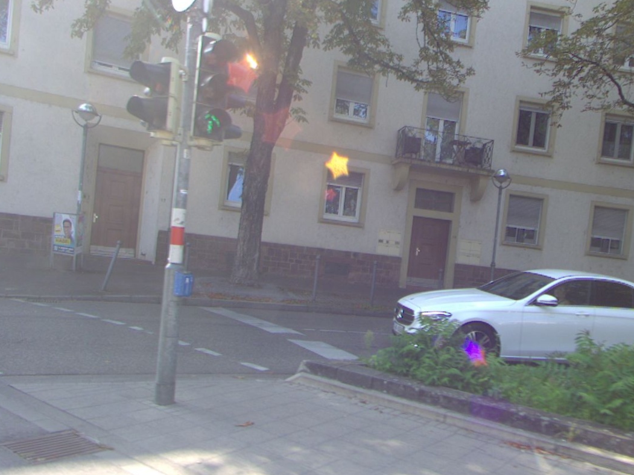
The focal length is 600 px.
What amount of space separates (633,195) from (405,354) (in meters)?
16.6

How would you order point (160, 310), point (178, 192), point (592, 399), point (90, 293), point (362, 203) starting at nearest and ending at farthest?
point (592, 399), point (160, 310), point (90, 293), point (178, 192), point (362, 203)

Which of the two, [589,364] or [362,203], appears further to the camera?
[362,203]

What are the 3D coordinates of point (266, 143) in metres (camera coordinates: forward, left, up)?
(14.37, 1.15, 2.12)

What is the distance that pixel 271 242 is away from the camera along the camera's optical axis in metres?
18.3

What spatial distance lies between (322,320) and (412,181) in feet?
29.6

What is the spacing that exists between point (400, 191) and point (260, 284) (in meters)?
6.13

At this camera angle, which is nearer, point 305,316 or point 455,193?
point 305,316

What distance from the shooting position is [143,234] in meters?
17.6

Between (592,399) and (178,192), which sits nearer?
(592,399)

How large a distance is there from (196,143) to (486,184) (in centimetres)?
1515

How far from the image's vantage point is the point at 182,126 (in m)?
5.19

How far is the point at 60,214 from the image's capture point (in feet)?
53.8

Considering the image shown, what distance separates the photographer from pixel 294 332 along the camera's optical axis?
9.46 metres

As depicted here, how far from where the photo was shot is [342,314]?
13.1 m

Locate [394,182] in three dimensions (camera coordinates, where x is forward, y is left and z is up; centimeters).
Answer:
(1902, -249, 167)

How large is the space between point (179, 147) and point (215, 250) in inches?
500

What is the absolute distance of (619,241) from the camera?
1946 centimetres

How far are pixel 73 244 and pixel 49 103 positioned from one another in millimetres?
4312

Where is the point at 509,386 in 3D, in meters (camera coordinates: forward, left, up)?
(5.31, -1.79, -1.33)

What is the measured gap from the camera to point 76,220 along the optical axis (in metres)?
14.0

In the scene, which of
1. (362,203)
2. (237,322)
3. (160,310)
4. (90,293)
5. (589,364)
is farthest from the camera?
(362,203)

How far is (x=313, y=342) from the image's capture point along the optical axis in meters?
8.65
